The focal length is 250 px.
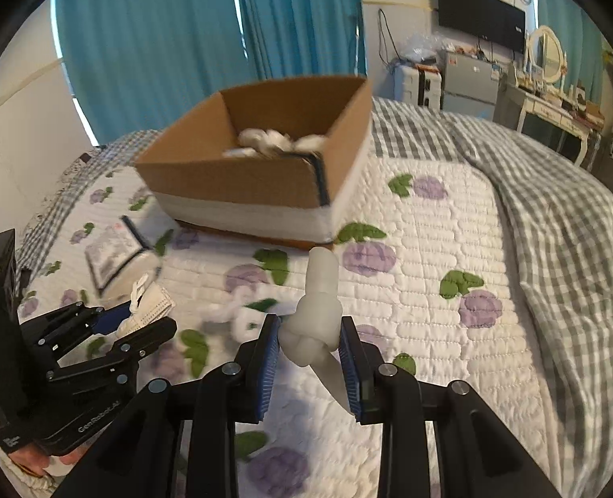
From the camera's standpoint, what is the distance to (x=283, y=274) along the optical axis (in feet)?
0.745

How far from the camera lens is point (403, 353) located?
6.62 inches

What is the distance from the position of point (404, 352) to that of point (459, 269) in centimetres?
9.9

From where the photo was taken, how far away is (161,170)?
198 millimetres

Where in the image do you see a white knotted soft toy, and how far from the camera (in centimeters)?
[315, 314], 11.3 centimeters

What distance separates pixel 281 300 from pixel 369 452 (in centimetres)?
14.4

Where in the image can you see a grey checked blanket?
(549, 214)

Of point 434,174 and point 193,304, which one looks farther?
point 434,174

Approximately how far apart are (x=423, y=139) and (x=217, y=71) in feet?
5.304

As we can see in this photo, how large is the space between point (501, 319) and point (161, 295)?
28.3 cm

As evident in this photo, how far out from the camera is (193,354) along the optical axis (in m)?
0.184

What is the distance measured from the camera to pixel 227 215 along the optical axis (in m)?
0.221

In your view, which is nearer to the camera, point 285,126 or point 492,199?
point 492,199

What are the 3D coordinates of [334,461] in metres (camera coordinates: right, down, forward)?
(0.019, 0.144, 0.121)

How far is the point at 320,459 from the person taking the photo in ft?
0.403

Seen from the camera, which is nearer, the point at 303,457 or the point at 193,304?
the point at 303,457

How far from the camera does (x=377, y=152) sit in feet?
1.058

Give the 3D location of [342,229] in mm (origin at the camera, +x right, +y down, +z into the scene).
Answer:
(36, -19, 247)

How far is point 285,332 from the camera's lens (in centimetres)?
10.9
